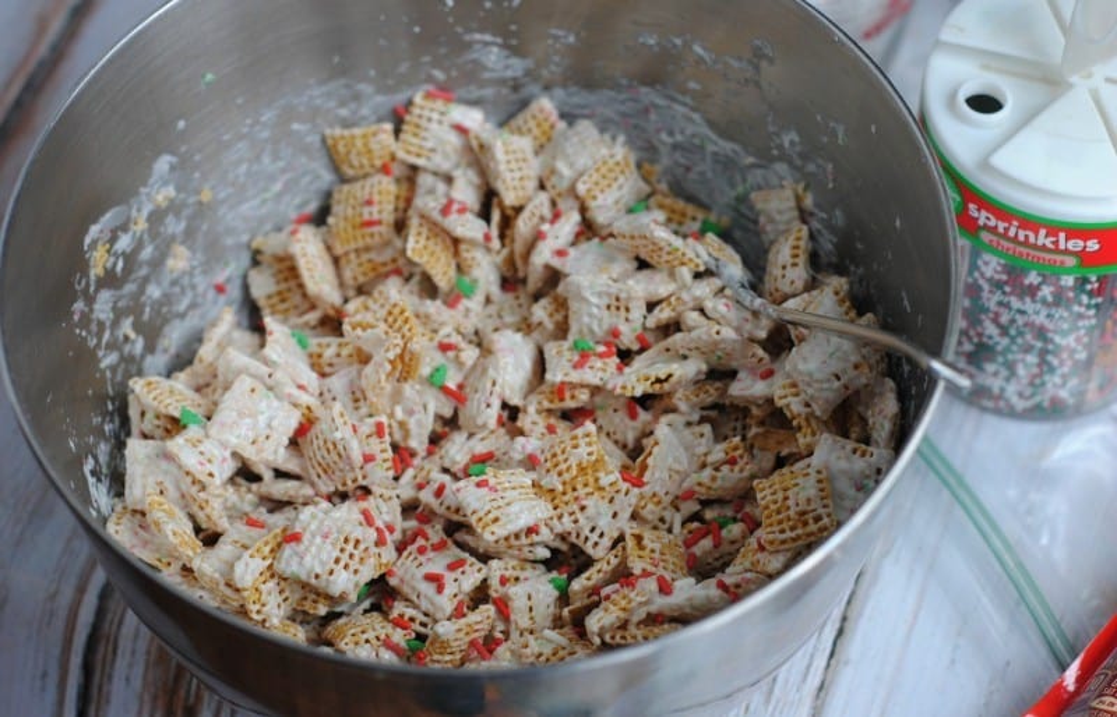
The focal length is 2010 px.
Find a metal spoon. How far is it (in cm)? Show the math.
Pixel: (838, 327)
Edge pixels: (707, 265), (972, 380)
Span in the image = sqrt((972 - 707)^2 + (380 - 265)^2) = 289 px
Actual span: about 12.0 cm
Distance from the camera = focal length * actual span / span in the image = 2010 * 12.0 / 289 = 83.5 cm
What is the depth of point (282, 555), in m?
0.840
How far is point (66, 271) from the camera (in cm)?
86.9
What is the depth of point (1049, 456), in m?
0.969
